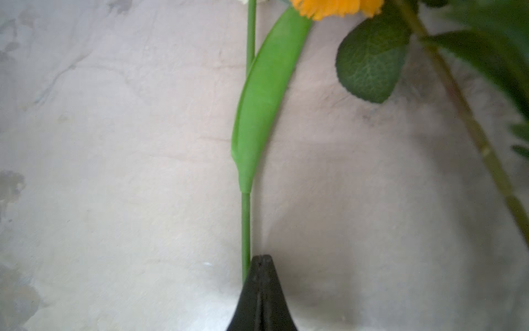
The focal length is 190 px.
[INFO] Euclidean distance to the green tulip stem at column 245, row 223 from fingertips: 2.2 centimetres
